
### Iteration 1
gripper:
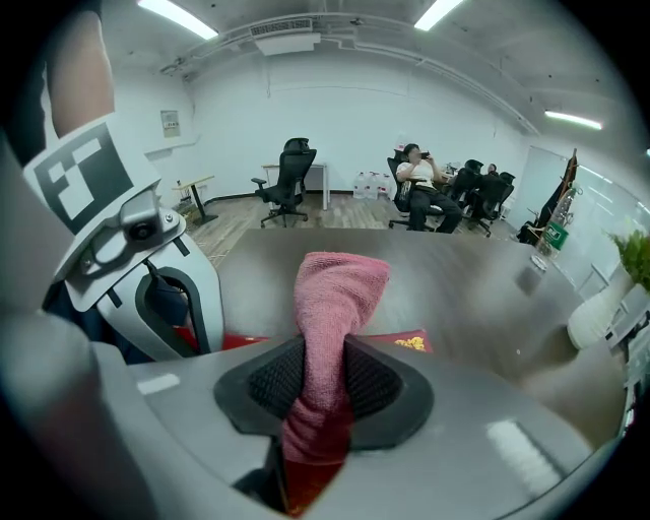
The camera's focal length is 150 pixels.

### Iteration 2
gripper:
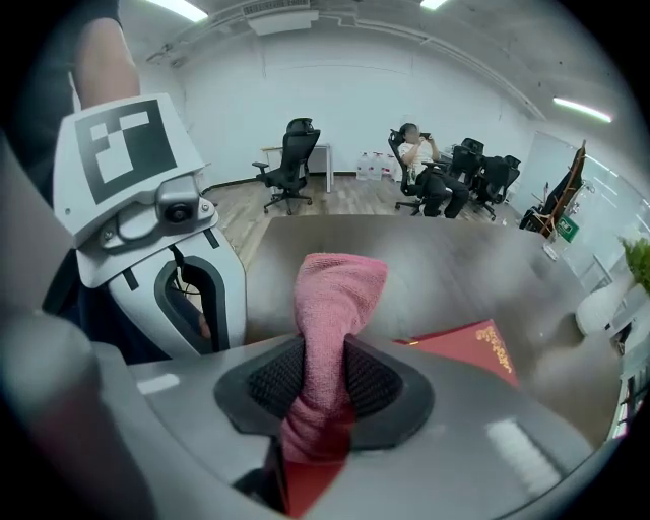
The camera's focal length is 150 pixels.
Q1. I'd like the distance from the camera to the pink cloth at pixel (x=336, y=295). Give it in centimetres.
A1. 11

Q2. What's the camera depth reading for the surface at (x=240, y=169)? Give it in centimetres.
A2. 264

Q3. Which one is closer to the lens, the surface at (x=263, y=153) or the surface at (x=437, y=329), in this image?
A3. surface at (x=437, y=329)

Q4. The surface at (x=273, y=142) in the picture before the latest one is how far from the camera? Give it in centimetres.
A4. 240

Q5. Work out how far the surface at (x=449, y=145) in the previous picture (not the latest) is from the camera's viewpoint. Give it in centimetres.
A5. 218

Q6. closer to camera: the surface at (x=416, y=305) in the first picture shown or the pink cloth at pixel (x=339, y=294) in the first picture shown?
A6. pink cloth at pixel (x=339, y=294) in the first picture shown

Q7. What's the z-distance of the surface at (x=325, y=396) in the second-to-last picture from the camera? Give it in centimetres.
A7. 8

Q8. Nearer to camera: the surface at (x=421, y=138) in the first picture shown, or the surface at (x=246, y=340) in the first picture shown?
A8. surface at (x=246, y=340) in the first picture shown

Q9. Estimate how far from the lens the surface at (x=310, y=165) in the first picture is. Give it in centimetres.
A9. 157

